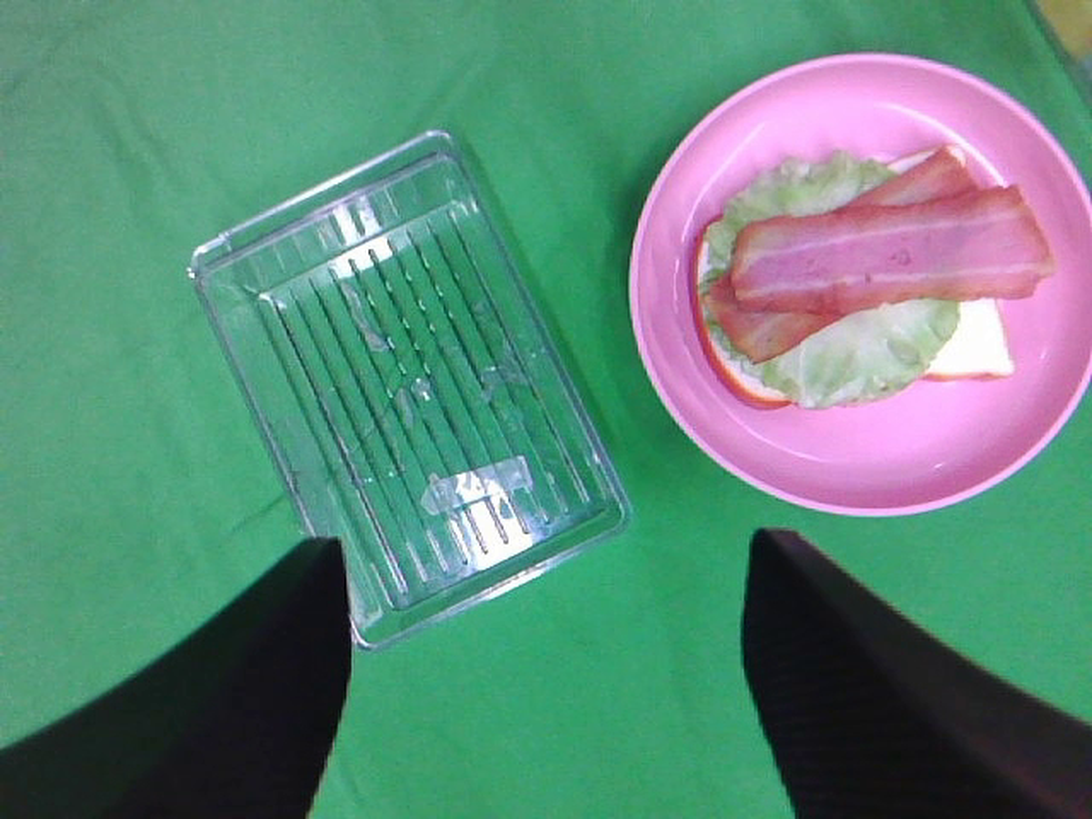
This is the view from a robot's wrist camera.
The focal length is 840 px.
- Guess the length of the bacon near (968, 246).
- 13.7 cm
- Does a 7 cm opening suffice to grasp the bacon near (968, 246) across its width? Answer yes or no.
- Yes
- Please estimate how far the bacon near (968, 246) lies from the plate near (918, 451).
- 9.6 cm
